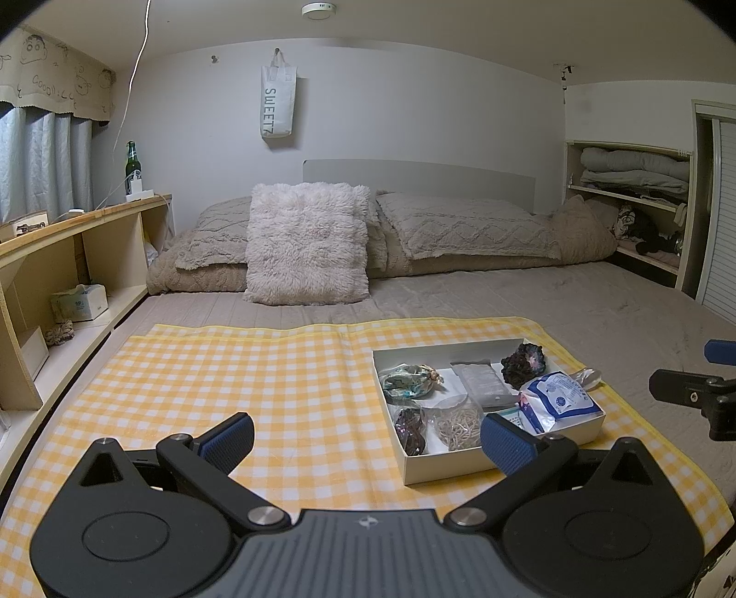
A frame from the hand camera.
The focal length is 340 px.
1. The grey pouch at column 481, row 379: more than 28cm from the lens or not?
Yes
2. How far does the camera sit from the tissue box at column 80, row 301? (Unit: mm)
676mm
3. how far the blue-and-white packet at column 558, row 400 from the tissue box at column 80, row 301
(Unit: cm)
109.5cm
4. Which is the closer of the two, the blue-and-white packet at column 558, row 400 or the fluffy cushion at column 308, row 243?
The blue-and-white packet
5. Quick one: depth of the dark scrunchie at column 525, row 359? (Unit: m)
0.564m
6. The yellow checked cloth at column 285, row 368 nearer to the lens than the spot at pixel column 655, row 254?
Yes
